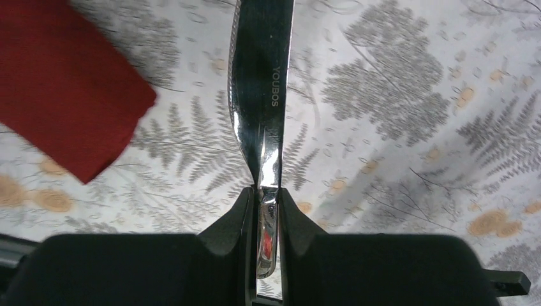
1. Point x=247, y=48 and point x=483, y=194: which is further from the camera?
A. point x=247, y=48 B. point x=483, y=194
B
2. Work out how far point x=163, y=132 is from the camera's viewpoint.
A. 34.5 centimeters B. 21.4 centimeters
B
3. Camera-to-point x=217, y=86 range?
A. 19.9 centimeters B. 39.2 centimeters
A
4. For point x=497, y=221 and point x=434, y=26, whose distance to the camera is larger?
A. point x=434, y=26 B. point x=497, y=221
B
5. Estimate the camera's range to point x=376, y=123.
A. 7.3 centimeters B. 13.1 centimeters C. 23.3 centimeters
C
